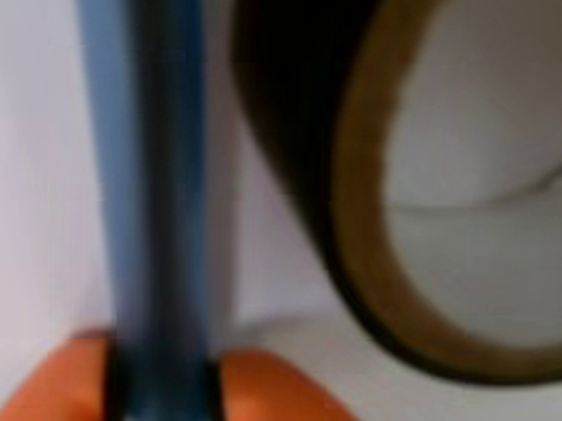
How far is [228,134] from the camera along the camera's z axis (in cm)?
11.4

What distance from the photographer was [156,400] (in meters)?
0.10

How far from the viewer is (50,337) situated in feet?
0.43

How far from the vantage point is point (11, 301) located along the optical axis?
125 mm

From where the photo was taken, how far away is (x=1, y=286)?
0.403 ft
